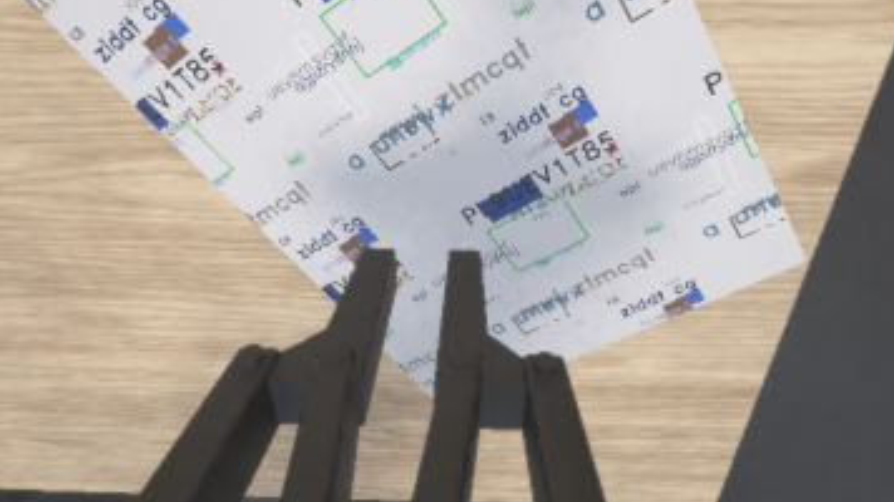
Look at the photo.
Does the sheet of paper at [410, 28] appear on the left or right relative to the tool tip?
left
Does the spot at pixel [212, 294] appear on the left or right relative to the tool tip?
left
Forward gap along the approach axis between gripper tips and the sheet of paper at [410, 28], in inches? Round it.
4
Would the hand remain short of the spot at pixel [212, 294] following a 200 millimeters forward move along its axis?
No
